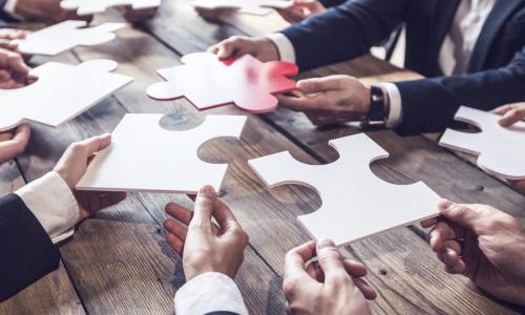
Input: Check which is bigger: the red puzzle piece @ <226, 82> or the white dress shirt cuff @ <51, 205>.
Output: The red puzzle piece.
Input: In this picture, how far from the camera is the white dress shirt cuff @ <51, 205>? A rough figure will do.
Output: Approximately 1.01 m.
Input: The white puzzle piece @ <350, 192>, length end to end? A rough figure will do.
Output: Approximately 0.27 m.
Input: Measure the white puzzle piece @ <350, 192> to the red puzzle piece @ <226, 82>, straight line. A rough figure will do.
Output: Approximately 0.35 m.
